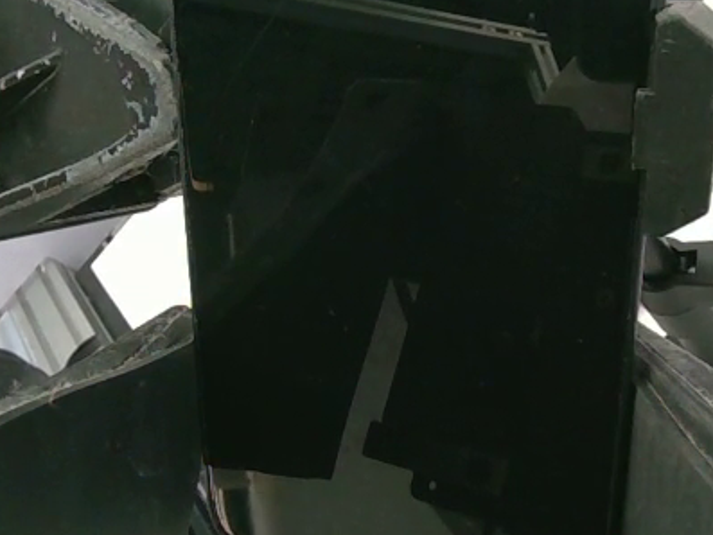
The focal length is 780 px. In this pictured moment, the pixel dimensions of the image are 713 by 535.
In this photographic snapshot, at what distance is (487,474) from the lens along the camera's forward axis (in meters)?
0.12

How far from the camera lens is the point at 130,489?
0.11 m

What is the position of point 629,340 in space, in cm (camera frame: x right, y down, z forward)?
(3.8, 1.0, 10.5)

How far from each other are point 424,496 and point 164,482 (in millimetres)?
40

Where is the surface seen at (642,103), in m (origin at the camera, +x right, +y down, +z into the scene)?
(0.035, -0.020, 0.093)

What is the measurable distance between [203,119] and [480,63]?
39mm

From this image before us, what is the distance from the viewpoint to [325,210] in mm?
109

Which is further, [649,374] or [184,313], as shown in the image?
[184,313]

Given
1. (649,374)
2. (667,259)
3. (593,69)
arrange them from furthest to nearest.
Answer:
(667,259), (649,374), (593,69)

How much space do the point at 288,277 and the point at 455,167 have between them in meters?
0.03

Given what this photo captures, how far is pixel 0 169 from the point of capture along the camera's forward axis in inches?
6.81

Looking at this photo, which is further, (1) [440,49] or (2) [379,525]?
(2) [379,525]

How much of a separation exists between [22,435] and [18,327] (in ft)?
2.33

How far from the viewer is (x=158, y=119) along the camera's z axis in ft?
0.46

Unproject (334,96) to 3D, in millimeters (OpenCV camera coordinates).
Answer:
(-3, -23, 103)

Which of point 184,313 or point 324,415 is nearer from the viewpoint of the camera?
point 324,415

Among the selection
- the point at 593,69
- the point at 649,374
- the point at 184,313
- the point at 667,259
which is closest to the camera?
the point at 593,69

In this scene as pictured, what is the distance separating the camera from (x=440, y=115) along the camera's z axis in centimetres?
10.0

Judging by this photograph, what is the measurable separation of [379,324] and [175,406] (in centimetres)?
3.7

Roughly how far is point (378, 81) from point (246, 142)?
0.068 feet

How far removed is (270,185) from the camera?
4.31 inches

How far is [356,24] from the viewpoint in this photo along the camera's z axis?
0.10 metres

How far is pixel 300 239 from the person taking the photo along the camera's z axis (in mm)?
111
